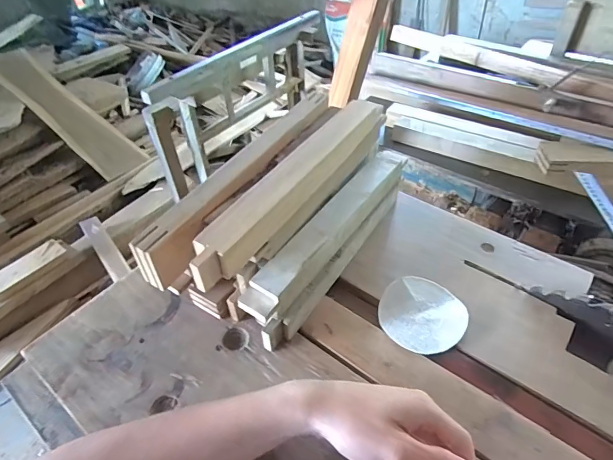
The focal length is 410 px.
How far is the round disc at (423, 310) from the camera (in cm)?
45.0
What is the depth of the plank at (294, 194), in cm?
43.8
